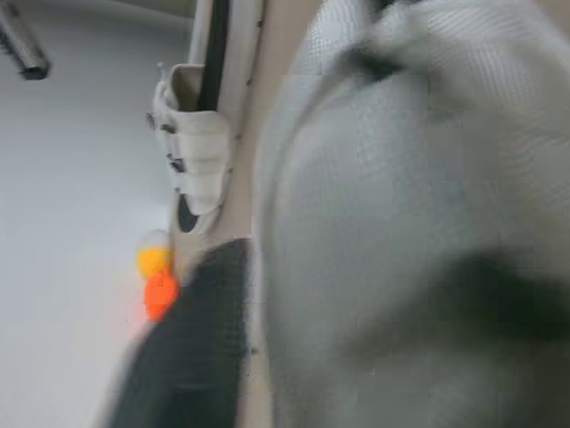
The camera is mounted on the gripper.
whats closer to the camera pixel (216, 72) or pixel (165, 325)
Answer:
Pixel (165, 325).
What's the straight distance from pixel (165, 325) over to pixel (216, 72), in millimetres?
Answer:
Around 298 mm.
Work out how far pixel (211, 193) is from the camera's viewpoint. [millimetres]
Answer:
Around 377 mm.
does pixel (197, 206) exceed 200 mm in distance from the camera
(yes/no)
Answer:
Yes.
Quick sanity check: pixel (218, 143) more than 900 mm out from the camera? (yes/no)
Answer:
No.
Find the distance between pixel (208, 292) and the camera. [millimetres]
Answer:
Around 71 mm.
